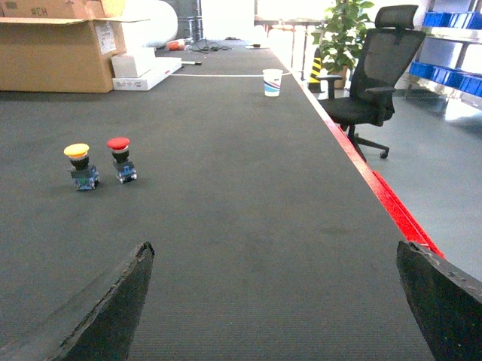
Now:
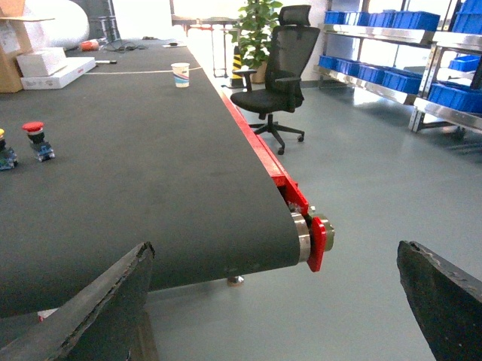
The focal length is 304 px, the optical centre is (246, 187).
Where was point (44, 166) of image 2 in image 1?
[125, 190]
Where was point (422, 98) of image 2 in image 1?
out of view
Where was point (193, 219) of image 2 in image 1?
[311, 309]
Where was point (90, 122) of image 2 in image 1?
[175, 134]
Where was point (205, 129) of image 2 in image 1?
[306, 156]
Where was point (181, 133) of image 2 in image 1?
[277, 159]
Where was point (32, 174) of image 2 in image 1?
[112, 200]
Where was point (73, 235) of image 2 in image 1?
[152, 311]
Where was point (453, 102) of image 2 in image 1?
out of view
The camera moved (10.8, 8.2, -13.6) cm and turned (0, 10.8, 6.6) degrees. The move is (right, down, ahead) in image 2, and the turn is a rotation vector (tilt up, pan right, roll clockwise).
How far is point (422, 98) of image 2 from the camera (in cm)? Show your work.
Match in image 1: out of view, so can't triangulate
Estimated depth ~ 274.6 cm
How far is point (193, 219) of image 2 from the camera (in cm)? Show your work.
Match in image 1: (311, 309)
Lens distortion: small
With the camera's turn undone = (311, 309) rotated by (0, -10.8, -6.6) degrees = (266, 301)
Parallax in y = 301 - 219 = 82 px
Pixels from centre = 301 - 187 = 114 px
Depth = (focal length * move down - pixels from centre * move ahead) / parallax = (304 * 8.2 - 114 * (-13.6)) / 82 = (2492.8 - (-1550.4)) / 82 = 4043.2 / 82 = 49.3 cm
